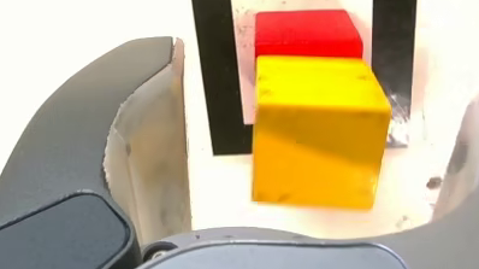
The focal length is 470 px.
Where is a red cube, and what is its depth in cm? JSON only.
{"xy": [320, 31], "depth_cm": 18.4}
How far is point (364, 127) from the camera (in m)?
0.14
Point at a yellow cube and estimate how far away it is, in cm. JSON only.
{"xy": [323, 112], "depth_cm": 14.4}
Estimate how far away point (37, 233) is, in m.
0.07
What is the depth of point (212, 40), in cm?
22.4
